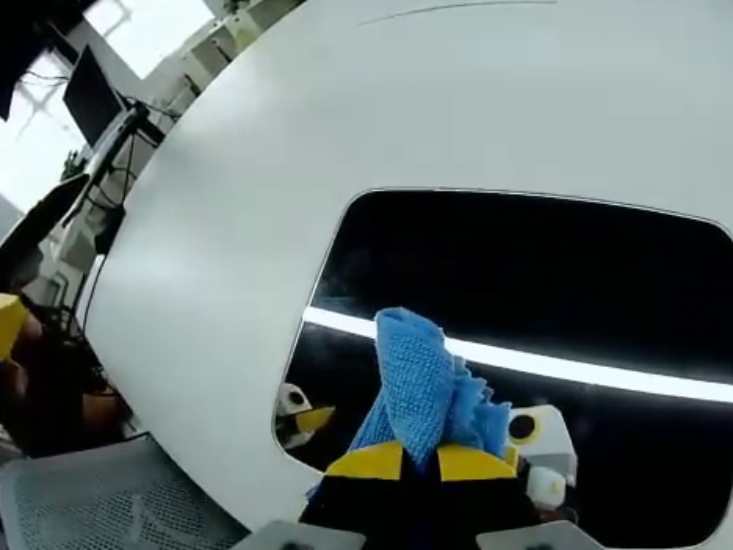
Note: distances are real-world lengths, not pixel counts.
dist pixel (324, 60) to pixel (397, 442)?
0.446 meters
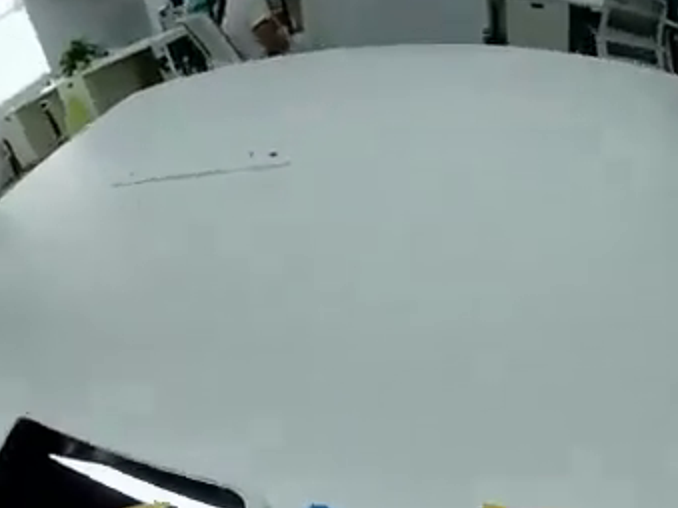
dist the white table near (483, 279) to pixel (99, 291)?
0.349 meters
